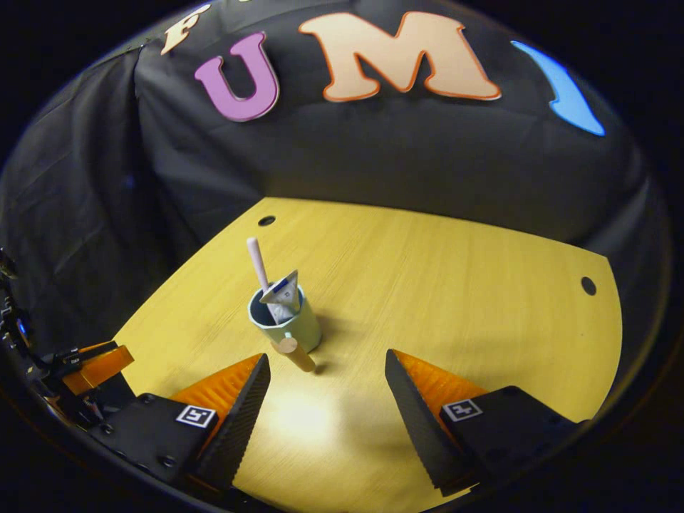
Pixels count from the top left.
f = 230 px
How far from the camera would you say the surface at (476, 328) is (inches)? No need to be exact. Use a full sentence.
The surface at (476, 328) appears at a camera distance of 13 inches.
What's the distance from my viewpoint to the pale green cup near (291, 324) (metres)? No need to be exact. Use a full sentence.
Seen from the camera, the pale green cup near (291, 324) lies at a depth of 0.27 metres.
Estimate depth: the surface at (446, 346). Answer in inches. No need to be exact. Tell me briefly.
The surface at (446, 346) is at a depth of 12 inches.
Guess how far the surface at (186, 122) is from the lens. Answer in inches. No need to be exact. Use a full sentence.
In camera coordinates, the surface at (186, 122) has a depth of 17 inches.
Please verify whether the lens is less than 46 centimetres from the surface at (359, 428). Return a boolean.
true
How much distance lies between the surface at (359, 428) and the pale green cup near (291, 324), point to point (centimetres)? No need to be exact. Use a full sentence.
The actual distance between the surface at (359, 428) and the pale green cup near (291, 324) is close to 20 centimetres.
